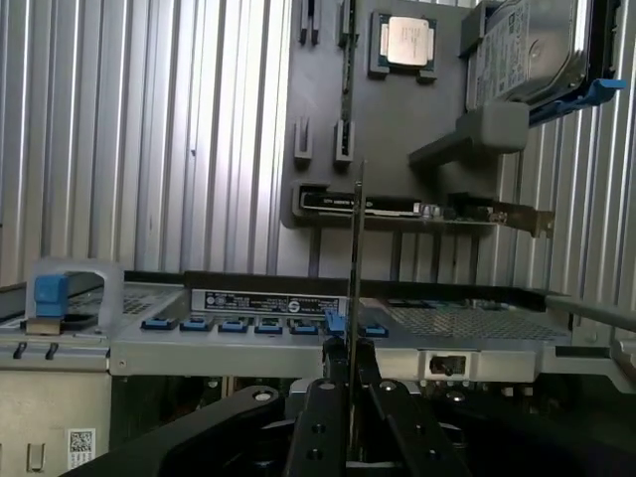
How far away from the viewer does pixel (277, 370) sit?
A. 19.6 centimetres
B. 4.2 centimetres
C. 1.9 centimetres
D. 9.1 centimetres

A.

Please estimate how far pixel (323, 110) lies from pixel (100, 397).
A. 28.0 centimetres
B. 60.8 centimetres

A.

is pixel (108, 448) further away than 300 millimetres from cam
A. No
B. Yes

A.

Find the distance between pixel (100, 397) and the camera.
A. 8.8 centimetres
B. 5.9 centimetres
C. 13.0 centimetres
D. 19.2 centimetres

D.

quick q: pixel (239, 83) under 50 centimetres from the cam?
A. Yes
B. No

A.

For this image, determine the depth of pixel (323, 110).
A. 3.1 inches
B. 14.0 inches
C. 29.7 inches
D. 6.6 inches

B.

